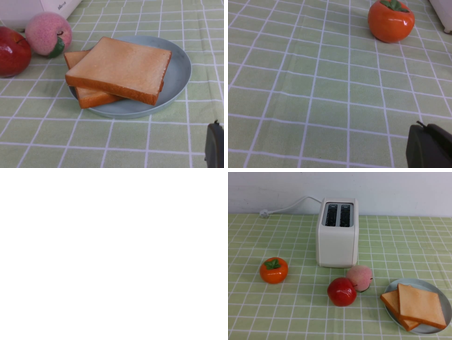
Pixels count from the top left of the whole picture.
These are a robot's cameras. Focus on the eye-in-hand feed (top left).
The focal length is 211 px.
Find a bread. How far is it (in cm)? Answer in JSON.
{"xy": [121, 67], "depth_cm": 28.8}
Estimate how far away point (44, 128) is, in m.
0.28
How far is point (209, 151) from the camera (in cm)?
9.4
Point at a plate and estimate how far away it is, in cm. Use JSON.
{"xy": [177, 74], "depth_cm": 32.7}
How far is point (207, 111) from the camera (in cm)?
27.6
